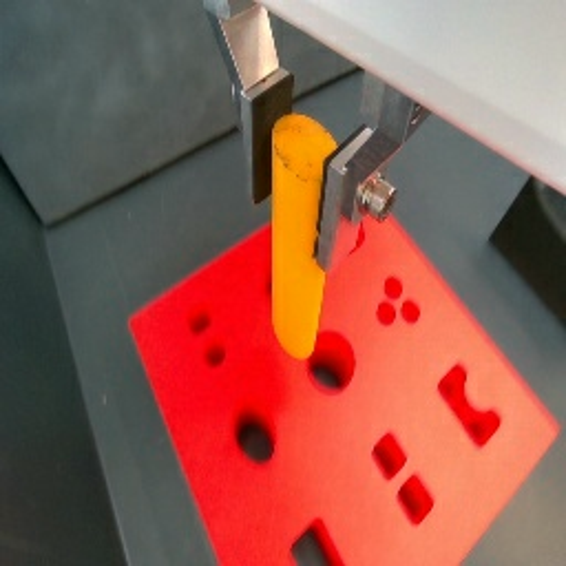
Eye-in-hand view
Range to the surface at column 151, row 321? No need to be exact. 0.27 m, roughly.
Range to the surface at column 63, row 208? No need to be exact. 0.37 m, roughly.
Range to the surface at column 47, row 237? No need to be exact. 0.36 m, roughly.
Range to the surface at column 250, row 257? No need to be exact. 0.30 m, roughly.
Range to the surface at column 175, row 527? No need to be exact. 0.26 m, roughly.
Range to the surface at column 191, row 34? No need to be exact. 0.38 m, roughly.
